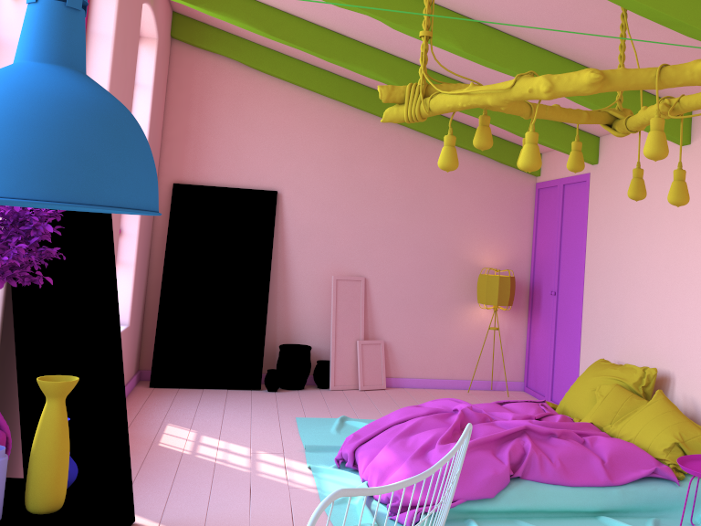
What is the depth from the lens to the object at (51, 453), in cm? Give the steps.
Edges: (58, 375), (43, 514)
Real span parallel to the image plane ≈ 41.8 cm
Span in the image = √((58 - 43)² + (514 - 375)²) = 140 px
Focal length ≈ 810 px
Depth = focal length × real span / span in the image = 810 × 41.8 / 140 = 241.8 cm
